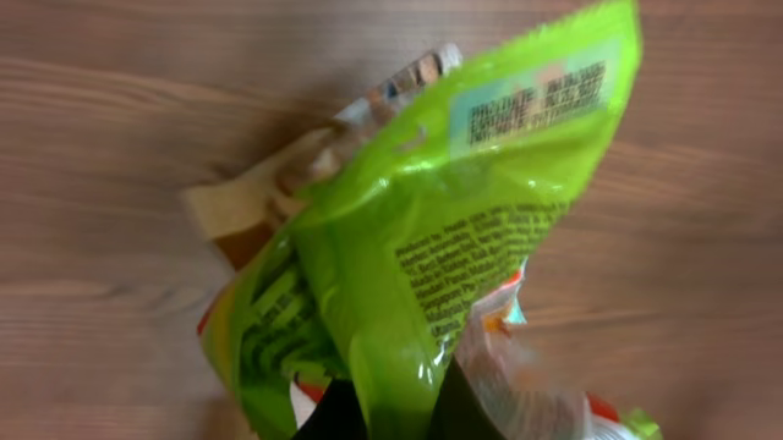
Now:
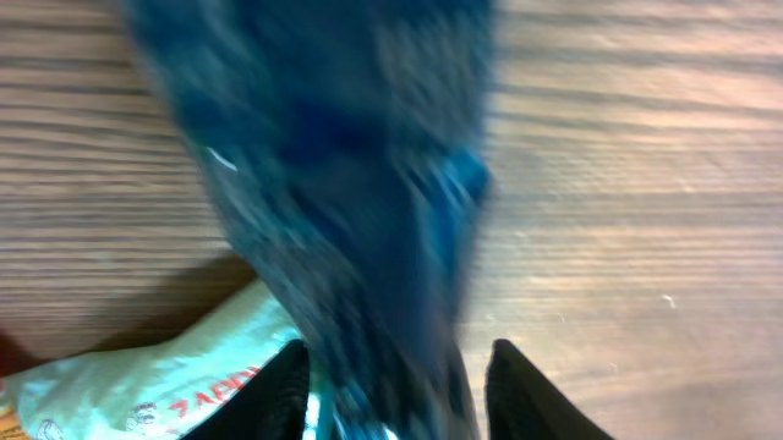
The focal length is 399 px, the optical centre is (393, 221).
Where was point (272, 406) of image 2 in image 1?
on the gripper
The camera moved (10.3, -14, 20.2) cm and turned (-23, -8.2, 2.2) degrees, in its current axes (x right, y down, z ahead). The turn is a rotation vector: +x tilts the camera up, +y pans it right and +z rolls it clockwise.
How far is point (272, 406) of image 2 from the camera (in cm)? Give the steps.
Match in image 1: it moves with the camera, so can't triangulate
Depth by eye: about 6.9 cm
